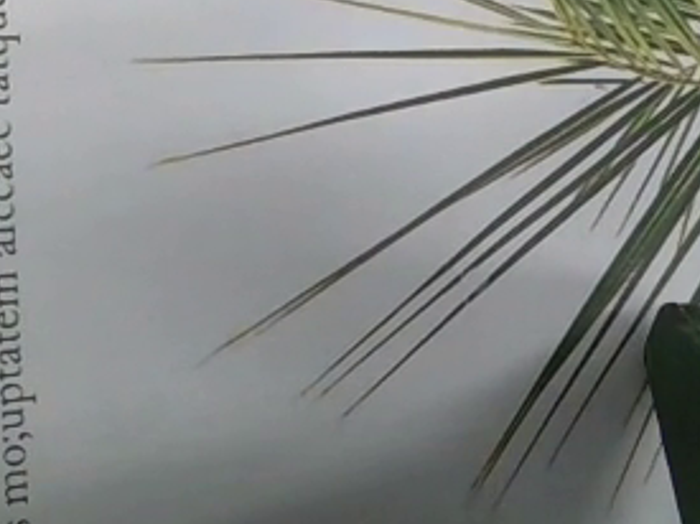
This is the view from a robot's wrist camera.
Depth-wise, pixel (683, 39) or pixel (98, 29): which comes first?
Pixel (98, 29)
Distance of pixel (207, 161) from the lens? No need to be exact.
Around 0.13 m
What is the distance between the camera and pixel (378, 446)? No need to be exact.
Around 0.14 m
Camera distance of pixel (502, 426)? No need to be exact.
Around 0.14 m
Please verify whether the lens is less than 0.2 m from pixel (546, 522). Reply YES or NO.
YES
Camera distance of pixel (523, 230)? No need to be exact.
Around 0.15 m
